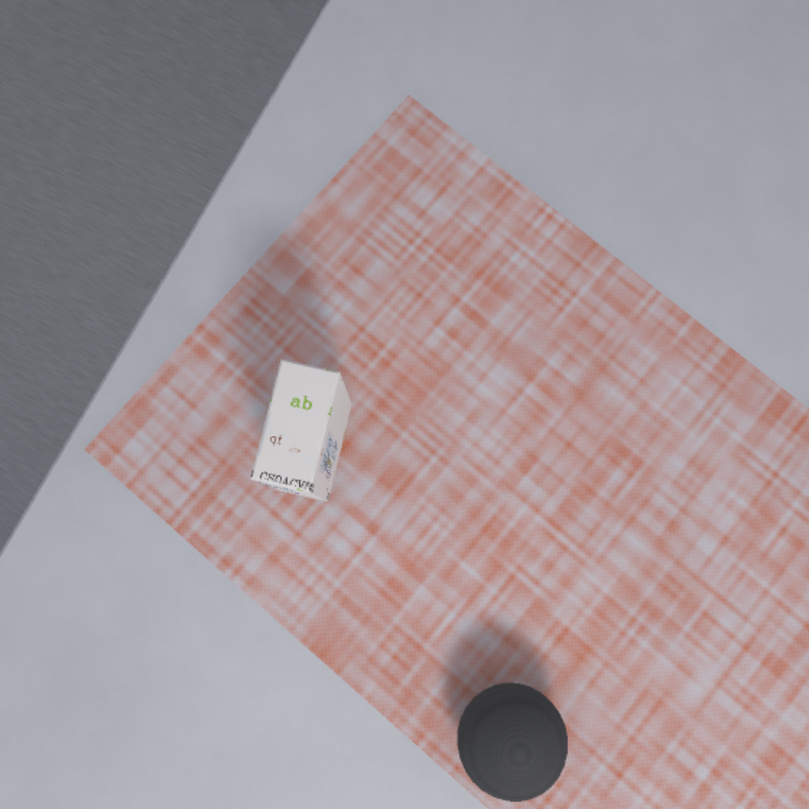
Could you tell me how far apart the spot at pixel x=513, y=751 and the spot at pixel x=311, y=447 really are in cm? 12.8cm
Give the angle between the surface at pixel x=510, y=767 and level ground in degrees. 16 deg
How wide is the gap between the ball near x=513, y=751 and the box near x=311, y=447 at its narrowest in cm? 9.5cm
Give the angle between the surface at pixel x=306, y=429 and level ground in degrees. 0 deg
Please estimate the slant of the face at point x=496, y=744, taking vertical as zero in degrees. 65 deg
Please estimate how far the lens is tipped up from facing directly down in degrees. 9 deg
